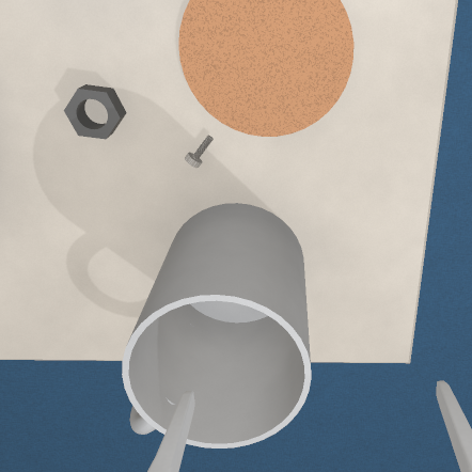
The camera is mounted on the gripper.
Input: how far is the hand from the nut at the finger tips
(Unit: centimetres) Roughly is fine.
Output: 24
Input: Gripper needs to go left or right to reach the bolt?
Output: left
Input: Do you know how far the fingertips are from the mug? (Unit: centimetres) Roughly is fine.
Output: 24
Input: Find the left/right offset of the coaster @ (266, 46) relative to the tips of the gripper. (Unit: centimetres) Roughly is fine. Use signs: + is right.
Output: -2
